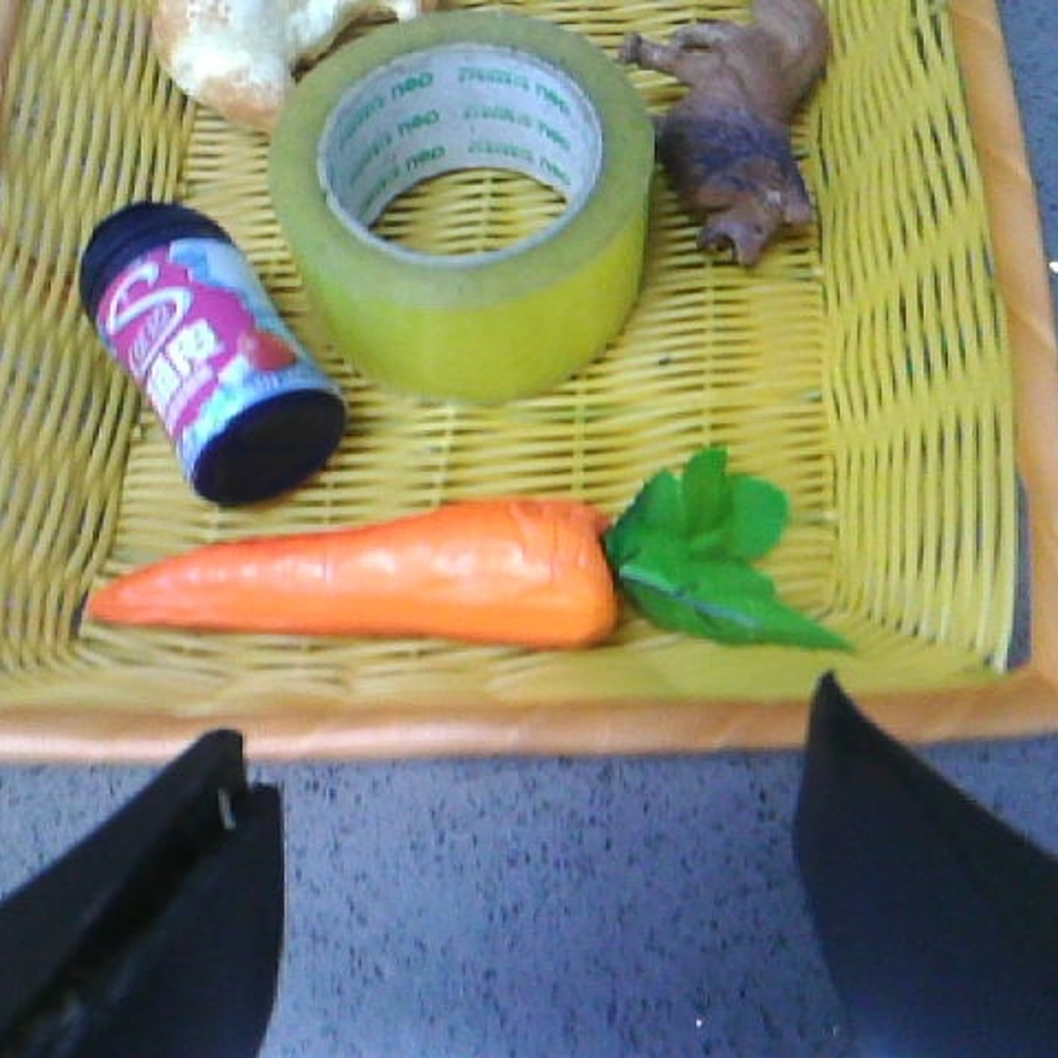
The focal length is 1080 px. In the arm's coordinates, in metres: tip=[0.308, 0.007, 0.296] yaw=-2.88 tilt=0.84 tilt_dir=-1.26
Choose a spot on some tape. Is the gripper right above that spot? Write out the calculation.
Tape: at (426, 98)
Where the gripper would land: (579, 954)
Offset right in the picture: about -0.036 m
Offset up in the picture: about 0.245 m
Picture right, in the arm's axes = (cos(yaw), sin(yaw)) = (cos(-2.88), sin(-2.88)) = (-0.966, -0.259)
Picture up, in the arm's axes = (-sin(yaw), cos(yaw)) = (0.259, -0.966)
Move = offset right * picture right + offset up * picture up = -0.036 * (-0.966, -0.259) + 0.245 * (0.259, -0.966) = (0.098, -0.227) m
Target = tip + move = (0.308, 0.007) + (0.098, -0.227) = (0.406, -0.220) m
Length of the move = sqrt(0.098^2 + (-0.227)^2) = 0.247 m
Lined up (within 0.02 m)? 0.247 >= 0.02, so no
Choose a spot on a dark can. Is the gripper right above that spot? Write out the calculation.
Dark can: at (250, 413)
Where the gripper would land: (579, 954)
Offset right in the picture: about -0.078 m
Offset up in the picture: about 0.125 m
Picture right, in the arm's axes = (cos(yaw), sin(yaw)) = (cos(-2.88), sin(-2.88)) = (-0.966, -0.259)
Picture up, in the arm's axes = (-sin(yaw), cos(yaw)) = (0.259, -0.966)
Move = offset right * picture right + offset up * picture up = -0.078 * (-0.966, -0.259) + 0.125 * (0.259, -0.966) = (0.108, -0.101) m
Target = tip + move = (0.308, 0.007) + (0.108, -0.101) = (0.416, -0.094) m
Length of the move = sqrt(0.108^2 + (-0.101)^2) = 0.148 m
Lined up (within 0.02 m)? 0.148 >= 0.02, so no
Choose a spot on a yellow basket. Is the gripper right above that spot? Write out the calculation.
Yellow basket: at (878, 373)
Where the gripper would land: (579, 954)
Offset right in the picture: about 0.091 m
Offset up in the picture: about 0.147 m
Picture right, in the arm's axes = (cos(yaw), sin(yaw)) = (cos(-2.88), sin(-2.88)) = (-0.966, -0.259)
Picture up, in the arm's axes = (-sin(yaw), cos(yaw)) = (0.259, -0.966)
Move = offset right * picture right + offset up * picture up = 0.091 * (-0.966, -0.259) + 0.147 * (0.259, -0.966) = (-0.050, -0.166) m
Target = tip + move = (0.308, 0.007) + (-0.050, -0.166) = (0.258, -0.159) m
Length of the move = sqrt((-0.050)^2 + (-0.166)^2) = 0.173 m
Lined up (within 0.02 m)? 0.173 >= 0.02, so no
